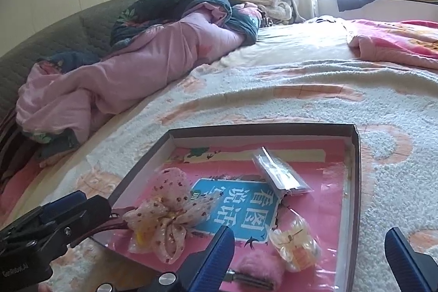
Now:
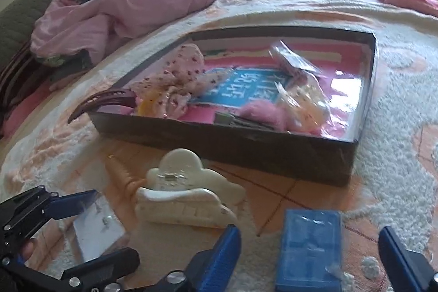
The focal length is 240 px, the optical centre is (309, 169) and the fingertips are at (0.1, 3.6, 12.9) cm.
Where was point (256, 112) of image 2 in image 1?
[253, 271]
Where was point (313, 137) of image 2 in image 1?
out of view
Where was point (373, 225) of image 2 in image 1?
out of view
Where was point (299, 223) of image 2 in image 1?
out of view
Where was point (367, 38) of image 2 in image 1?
[349, 130]
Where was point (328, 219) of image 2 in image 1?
out of view
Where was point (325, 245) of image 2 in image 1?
out of view
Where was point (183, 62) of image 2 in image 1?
[170, 188]
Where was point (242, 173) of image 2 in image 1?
out of view
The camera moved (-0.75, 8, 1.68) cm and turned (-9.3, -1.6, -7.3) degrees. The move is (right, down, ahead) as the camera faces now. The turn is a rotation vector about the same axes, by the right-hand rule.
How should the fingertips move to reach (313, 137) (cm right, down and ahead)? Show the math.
Same point in image 1: out of view, so can't triangulate
Depth ≈ 13.0 cm
Right of the camera = (x - centre x) × depth / focal length = (313 - 309) × 13.0 / 240 = 0.2 cm
Down from the camera = (y - centre y) × depth / focal length = (137 - 169) × 13.0 / 240 = -1.7 cm
Offset = (right, down, depth) - fingertips = (0.2, -1.7, 13.0) - (0.1, 3.6, 12.9) = (0.1, -5.3, 0.1) cm
Is that point where the fingertips would close? no
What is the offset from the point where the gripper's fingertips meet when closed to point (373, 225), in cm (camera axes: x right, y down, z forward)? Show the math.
Same point in image 1: out of view, so can't triangulate
Depth ≈ 13.6 cm
Right of the camera ≈ 3.8 cm
Down from the camera ≈ 3.3 cm
Offset = (right, down, depth) - fingertips = (3.8, 3.3, 13.6) - (0.1, 3.6, 12.9) = (3.7, -0.3, 0.7) cm
Is that point where the fingertips would close? maybe
